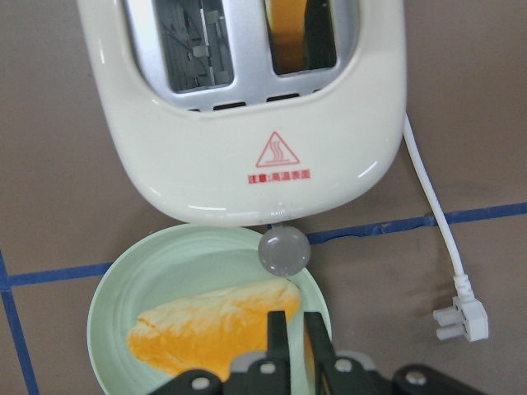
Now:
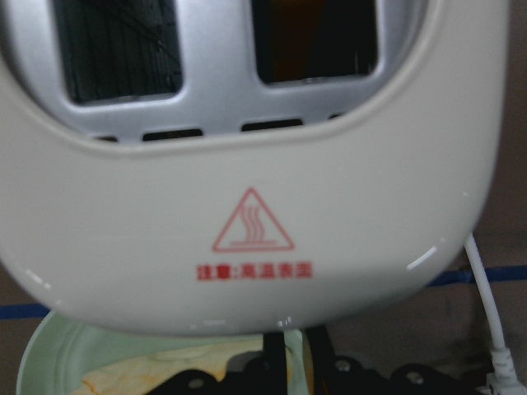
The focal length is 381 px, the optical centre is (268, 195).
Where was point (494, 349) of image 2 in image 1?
[455, 275]
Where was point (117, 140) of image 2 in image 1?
[199, 110]
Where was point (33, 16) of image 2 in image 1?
[153, 46]
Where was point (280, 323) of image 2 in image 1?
[294, 208]
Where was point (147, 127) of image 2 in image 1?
[215, 102]
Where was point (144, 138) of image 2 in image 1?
[214, 109]
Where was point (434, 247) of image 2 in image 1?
[376, 161]
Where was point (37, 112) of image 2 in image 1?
[157, 97]
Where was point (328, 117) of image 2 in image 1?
[313, 91]
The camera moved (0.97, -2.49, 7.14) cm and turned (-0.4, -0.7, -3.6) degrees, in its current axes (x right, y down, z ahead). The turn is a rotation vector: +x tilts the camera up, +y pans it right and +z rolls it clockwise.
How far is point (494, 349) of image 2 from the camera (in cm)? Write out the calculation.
In image 1: (455, 275)
Lens distortion: small
Corrected for the turn = (455, 275) rotated by (0.4, 0.7, 3.6) degrees = (455, 284)
Disparity in y = 284 − 349 = -65 px
Pixels from centre = 284 − 195 = 89 px
Depth = (focal length × move down − pixels from centre × move ahead) ÷ disparity = (381 × (-2.49) − 89 × 7.14) ÷ (-65) = (-948.69 − 635.46) ÷ (-65) = -1584.15 ÷ (-65) = 24.4 cm
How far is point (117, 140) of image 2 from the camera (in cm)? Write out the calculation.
In image 1: (199, 110)
Lens distortion: small
Corrected for the turn = (199, 110) rotated by (0.4, 0.7, 3.6) degrees = (209, 103)
Disparity in x = 209 − 117 = 92 px
Pixels from centre = 209 − 268 = -59 px
Depth = (focal length × move right − pixels from centre × move ahead) ÷ disparity = (381 × 0.97 − (-59) × 7.14) ÷ 92 = (369.57 − (-421.26)) ÷ 92 = 790.83 ÷ 92 = 8.6 cm
